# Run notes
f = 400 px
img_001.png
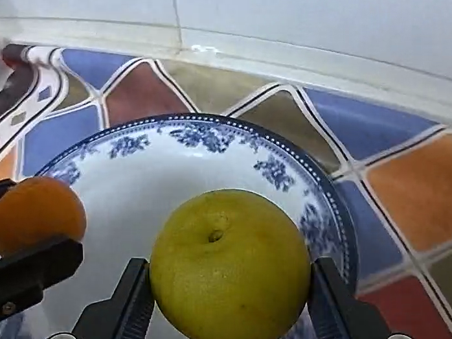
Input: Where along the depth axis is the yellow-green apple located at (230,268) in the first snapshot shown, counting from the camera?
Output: It's 10 centimetres away.
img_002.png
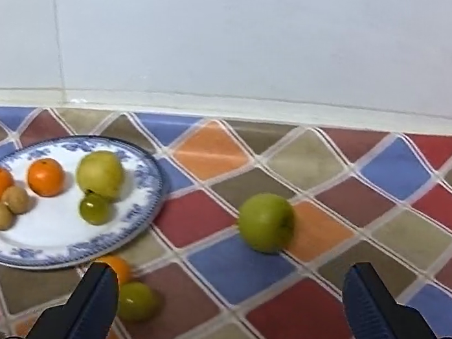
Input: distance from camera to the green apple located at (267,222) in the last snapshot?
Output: It's roughly 32 centimetres from the lens.
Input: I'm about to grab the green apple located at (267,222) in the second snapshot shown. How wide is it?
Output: Around 5 centimetres, I'd say.
